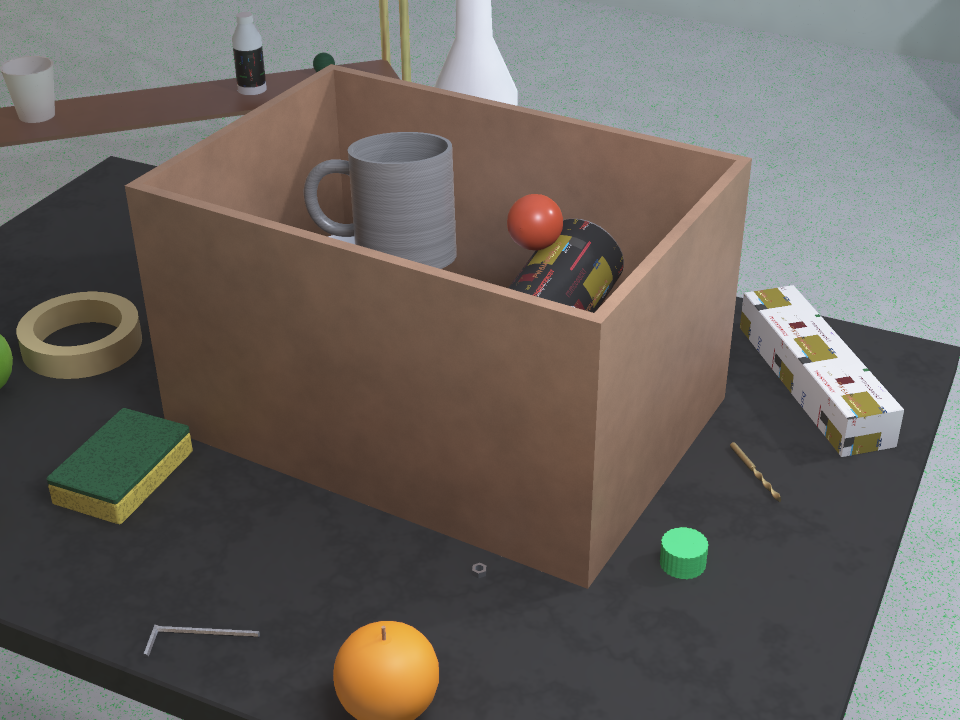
What distance is there between the mug at pixel [395, 196] and the ball at pixel [535, 222] in centimetres? Reply in plain English.
=> It comes to 11.5 centimetres.
Let me check the distance from the hex key at pixel [194, 631] to the sponge at pixel [120, 465]. I need it in centimetres. Reply in plain English.
=> It's about 17.1 centimetres.
How far does the camera sit from the mug at pixel [395, 196] in centimetres? Reply in plain English.
=> Roughly 97.0 centimetres.
I'd like the distance from the camera to the ball at pixel [535, 222]. I need it in centimetres. Reply in plain English.
=> Roughly 102.2 centimetres.
The surface at [675, 130] vs the sponge at pixel [120, 465]: is the first one nearer the camera?
=> No
how far away is the hex key at pixel [194, 631] from the camera in this shot
I need it in centimetres. Reply in plain English.
=> I'd estimate 92.1 centimetres.
Roughly how far is the surface at [441, 628] from the surface at [954, 489] in the actual scene in centimetres? Reply in plain English.
=> Roughly 131.9 centimetres in a straight line.
Distance from camera to the surface at [954, 489]: does it exceed 330 centimetres?
=> No
